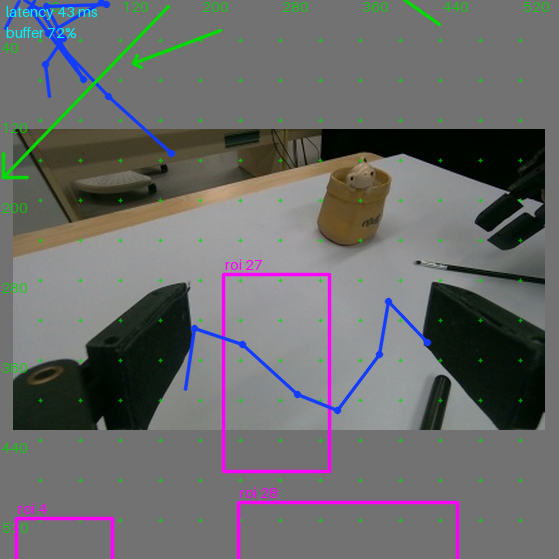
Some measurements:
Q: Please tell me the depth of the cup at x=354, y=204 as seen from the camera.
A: 12.5 in
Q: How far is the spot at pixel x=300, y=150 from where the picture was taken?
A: 74.7 in
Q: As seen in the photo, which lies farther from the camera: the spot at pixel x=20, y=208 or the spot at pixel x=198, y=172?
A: The spot at pixel x=198, y=172
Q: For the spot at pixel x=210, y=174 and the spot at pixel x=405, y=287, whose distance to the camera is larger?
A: The spot at pixel x=210, y=174
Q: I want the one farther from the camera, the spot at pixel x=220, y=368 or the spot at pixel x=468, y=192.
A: The spot at pixel x=468, y=192
